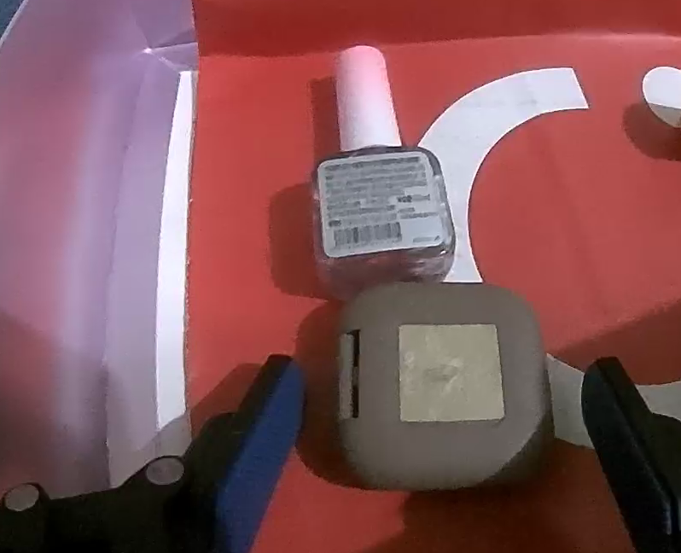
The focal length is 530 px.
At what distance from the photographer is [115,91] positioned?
0.522ft

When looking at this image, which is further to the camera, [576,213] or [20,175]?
[576,213]

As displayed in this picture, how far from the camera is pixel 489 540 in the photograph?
11.1 cm

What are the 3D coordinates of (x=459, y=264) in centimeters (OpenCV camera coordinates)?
(3.3, -0.3, 14.3)

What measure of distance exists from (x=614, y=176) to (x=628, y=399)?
0.095 m

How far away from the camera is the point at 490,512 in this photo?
0.114 meters

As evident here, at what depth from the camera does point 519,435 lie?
106mm

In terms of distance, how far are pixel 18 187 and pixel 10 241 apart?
0.042 ft

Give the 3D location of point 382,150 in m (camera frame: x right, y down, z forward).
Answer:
(0.011, -0.033, 0.135)

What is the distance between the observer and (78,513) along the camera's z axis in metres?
0.075

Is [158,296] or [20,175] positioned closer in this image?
[20,175]

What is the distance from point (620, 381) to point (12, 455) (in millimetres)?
124

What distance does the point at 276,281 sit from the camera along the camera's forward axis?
14.3 cm

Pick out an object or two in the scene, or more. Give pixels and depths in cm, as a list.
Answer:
- big pink box [19, 200]: 10.5 cm
- brown case [441, 387]: 11.0 cm
- nail polish bottle [383, 217]: 12.7 cm
- red paper [616, 217]: 14.7 cm

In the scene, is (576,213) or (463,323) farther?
(576,213)

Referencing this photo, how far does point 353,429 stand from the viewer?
0.108m

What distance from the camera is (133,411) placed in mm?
128

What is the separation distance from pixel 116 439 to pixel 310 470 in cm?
5.1
